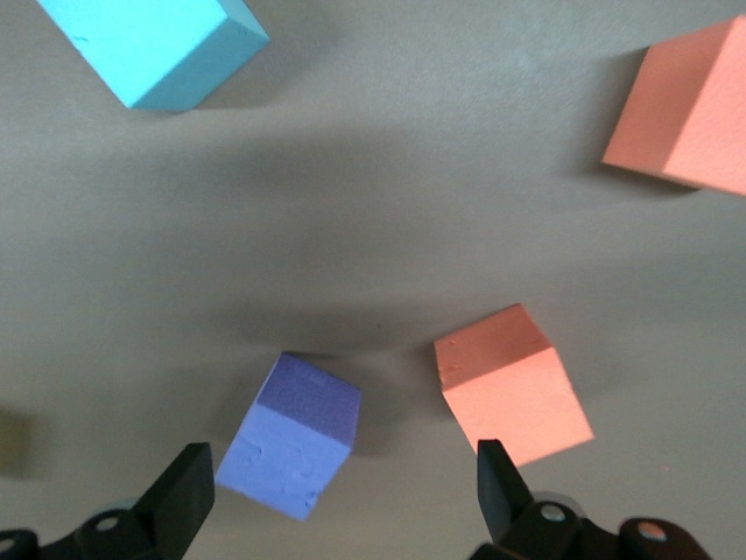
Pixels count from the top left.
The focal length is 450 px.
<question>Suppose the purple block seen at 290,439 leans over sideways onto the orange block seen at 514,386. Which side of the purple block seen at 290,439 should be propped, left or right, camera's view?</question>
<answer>Right</answer>
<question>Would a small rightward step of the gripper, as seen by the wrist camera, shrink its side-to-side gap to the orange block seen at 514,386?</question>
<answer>Yes</answer>
